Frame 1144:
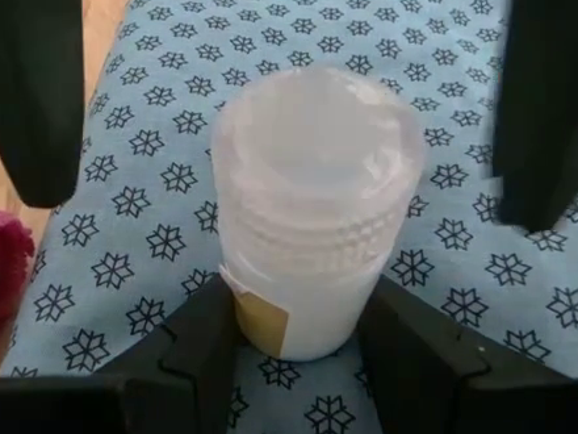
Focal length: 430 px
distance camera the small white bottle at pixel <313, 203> The camera sees the small white bottle at pixel <313, 203> at a depth of 64 mm.
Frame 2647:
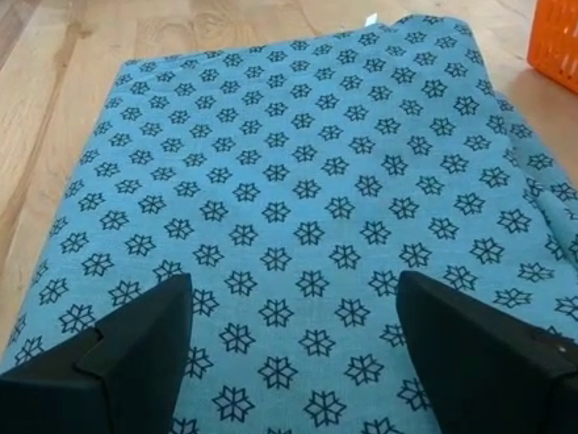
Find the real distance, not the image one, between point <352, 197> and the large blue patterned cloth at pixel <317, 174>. The segment joining point <352, 197> and the large blue patterned cloth at pixel <317, 174> has a length of 16 mm.
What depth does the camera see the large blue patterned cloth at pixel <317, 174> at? In this image, the depth of the large blue patterned cloth at pixel <317, 174> is roughly 148 mm.
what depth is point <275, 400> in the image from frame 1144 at From the lens, point <275, 400> in the image from frame 1144 is about 94 mm away.
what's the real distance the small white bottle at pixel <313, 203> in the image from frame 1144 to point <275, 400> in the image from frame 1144 In the real scene, the small white bottle at pixel <313, 203> in the image from frame 1144 and point <275, 400> in the image from frame 1144 are separated by 52 mm, point to point.
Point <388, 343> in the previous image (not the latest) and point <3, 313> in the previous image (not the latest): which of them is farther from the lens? Ranking point <388, 343> in the previous image (not the latest) and point <3, 313> in the previous image (not the latest) by depth, the farther comes out as point <3, 313> in the previous image (not the latest).
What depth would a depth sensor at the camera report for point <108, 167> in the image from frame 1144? The camera is separated from point <108, 167> in the image from frame 1144 by 114 mm.
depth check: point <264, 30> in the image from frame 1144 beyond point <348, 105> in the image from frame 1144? Yes.
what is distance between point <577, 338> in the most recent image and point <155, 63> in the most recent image Point <577, 338> in the most recent image and point <155, 63> in the most recent image sit about 195 mm from each other.
